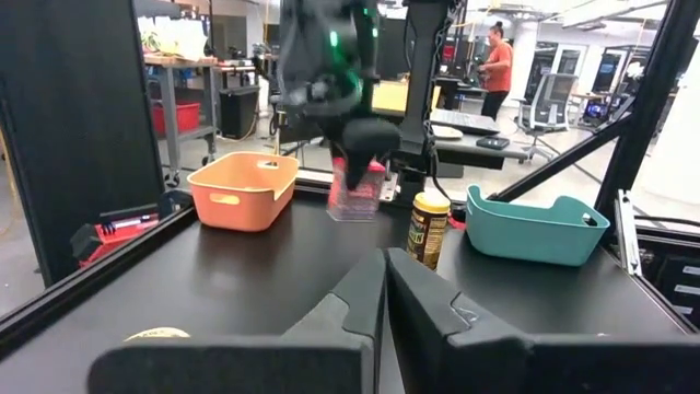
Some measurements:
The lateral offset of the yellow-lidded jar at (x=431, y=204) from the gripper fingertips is 94 millimetres right.
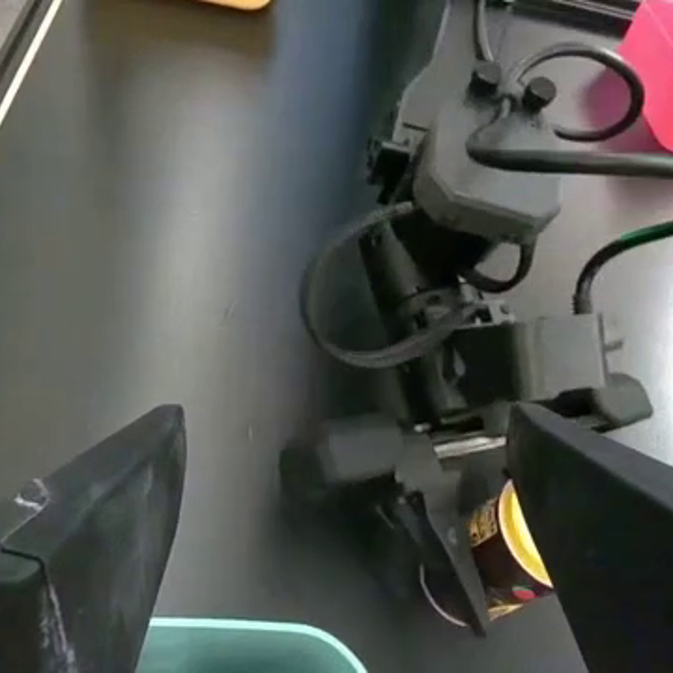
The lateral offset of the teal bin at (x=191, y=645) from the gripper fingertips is 56 millimetres left.
